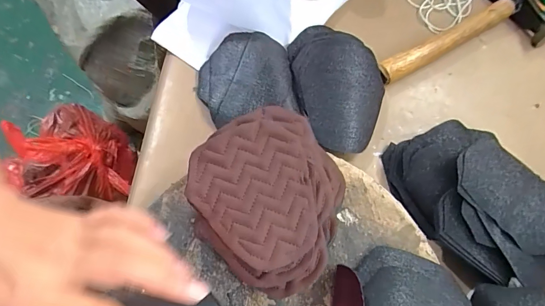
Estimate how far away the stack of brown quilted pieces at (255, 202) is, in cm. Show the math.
Edge pixels: (271, 106), (271, 298)
Real size: about 15.0 cm
Apparent size = 298 - 106 = 192 px
Focal length: about 330 px
Distance = focal length * real size / apparent size = 330 * 15.0 / 192 = 25.8 cm
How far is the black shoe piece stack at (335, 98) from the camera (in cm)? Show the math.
Edge pixels: (322, 26), (357, 154)
Real size: about 13.3 cm
Apparent size = sqrt((357 - 322)^2 + (154 - 26)^2) = 133 px
Distance = focal length * real size / apparent size = 330 * 13.3 / 133 = 33.0 cm
